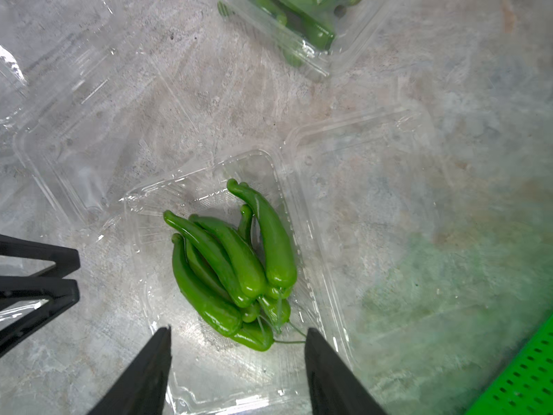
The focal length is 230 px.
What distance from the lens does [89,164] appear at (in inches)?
9.08

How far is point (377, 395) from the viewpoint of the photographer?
22.0cm

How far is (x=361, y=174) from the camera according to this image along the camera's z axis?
9.05 inches

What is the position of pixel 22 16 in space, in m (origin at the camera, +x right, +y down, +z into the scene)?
(-0.309, -0.218, 0.240)

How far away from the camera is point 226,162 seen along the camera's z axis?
23.1cm

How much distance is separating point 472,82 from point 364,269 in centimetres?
18.2

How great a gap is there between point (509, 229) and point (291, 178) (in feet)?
0.611

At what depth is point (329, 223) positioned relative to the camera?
0.747 feet

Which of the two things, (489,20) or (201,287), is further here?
(489,20)

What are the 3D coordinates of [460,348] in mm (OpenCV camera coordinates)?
(153, 112, 223)

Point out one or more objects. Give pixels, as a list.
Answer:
- clear containers [7, 61]
- open clear punnet [150, 234]

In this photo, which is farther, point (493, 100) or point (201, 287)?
point (493, 100)

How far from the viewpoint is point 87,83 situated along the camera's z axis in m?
0.236

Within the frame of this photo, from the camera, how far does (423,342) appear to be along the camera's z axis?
0.223 metres

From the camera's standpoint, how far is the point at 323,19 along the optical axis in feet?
0.676

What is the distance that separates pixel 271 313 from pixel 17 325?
0.162 metres

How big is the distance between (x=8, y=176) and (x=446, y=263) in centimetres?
46.8
